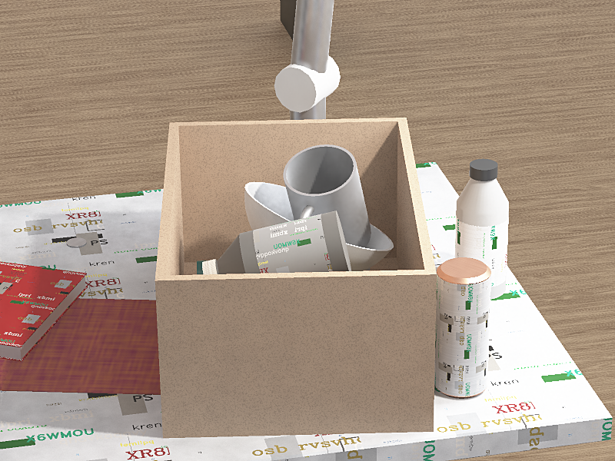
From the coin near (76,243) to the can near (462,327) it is 0.6 meters.
